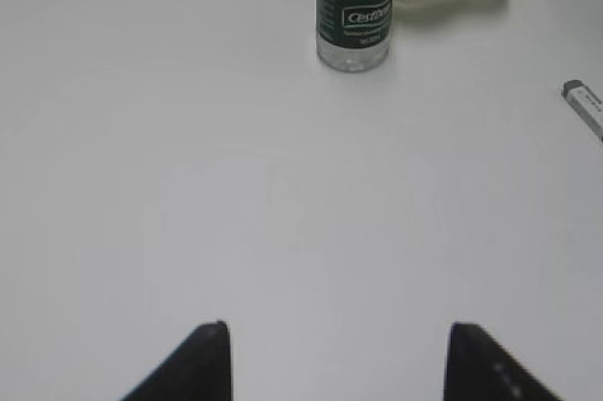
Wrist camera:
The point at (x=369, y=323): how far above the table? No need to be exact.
0 centimeters

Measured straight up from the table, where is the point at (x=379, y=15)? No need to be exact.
5 centimeters

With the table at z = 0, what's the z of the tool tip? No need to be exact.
22 centimeters

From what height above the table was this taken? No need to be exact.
34 centimeters

